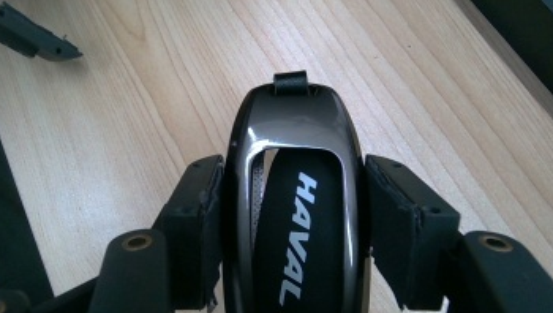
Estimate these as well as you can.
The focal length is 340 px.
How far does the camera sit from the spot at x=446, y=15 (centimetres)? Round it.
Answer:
19 cm
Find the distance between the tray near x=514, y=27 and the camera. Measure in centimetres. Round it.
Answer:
17 cm
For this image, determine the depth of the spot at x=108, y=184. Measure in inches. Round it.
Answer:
7 in
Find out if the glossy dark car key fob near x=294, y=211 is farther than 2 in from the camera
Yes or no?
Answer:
yes
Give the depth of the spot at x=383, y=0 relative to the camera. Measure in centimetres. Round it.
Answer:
19 cm
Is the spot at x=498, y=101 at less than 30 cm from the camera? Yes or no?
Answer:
yes
